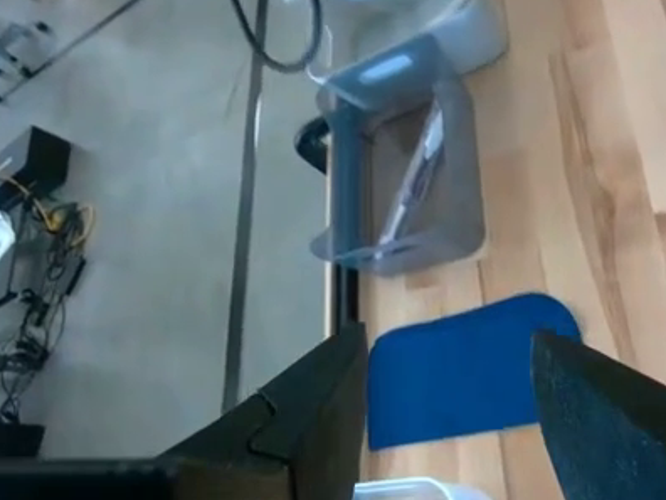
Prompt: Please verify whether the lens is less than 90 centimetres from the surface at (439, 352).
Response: Yes

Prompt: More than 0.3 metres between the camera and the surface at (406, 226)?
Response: Yes

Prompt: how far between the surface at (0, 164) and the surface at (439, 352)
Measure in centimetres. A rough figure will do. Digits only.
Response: 342

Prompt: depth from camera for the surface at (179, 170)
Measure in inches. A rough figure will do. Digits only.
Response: 99

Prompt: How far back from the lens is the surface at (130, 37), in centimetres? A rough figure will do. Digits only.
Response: 330

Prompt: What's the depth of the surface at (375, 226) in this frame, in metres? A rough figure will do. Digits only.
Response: 0.54

